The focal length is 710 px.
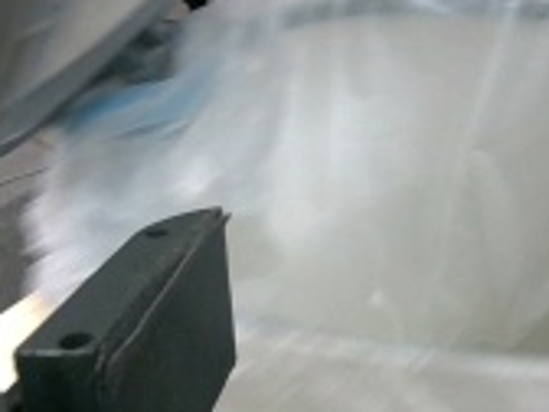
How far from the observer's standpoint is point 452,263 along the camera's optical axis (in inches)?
12.67

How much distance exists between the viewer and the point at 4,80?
0.138 metres

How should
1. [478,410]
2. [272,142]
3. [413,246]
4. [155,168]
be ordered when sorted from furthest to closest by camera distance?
[413,246]
[272,142]
[155,168]
[478,410]

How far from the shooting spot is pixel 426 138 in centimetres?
29.9

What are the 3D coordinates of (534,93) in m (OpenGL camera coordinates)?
(0.103, 0.045, -0.270)

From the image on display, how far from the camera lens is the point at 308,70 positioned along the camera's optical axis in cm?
28.1

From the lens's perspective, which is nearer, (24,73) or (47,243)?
(24,73)

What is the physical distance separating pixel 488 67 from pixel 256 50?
3.62 inches

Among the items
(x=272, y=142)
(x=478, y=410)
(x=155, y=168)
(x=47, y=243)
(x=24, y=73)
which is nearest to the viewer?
(x=478, y=410)

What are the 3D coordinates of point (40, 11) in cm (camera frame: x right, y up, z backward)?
(-3.7, 3.2, -12.7)

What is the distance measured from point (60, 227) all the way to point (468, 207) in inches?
7.12

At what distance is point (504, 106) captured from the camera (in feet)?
0.915

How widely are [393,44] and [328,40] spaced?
0.026 metres

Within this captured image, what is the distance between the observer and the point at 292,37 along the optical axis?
27.2cm

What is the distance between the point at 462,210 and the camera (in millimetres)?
309

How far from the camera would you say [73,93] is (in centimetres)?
21.4

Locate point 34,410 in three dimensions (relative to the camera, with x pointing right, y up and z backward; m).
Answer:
(-0.022, -0.019, -0.072)

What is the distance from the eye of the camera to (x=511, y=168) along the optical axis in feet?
0.953

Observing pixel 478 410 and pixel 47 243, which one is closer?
pixel 478 410

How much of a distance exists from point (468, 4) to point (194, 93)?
115 millimetres

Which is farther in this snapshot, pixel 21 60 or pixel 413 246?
pixel 413 246

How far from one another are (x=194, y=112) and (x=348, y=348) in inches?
4.26

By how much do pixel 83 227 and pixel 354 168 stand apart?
5.59 inches
